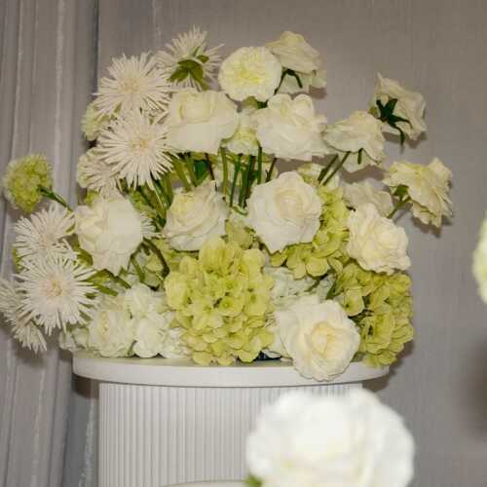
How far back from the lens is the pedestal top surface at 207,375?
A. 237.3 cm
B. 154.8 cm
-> B.
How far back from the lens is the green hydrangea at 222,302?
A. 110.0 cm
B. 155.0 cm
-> B.
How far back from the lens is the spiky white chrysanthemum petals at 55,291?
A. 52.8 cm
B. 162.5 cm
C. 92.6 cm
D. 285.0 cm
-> B.
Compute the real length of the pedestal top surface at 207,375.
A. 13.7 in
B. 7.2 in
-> A.
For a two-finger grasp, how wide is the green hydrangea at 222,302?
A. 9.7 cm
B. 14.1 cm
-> B.
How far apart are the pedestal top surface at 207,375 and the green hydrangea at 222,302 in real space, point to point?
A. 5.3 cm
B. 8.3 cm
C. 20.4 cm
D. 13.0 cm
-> B.
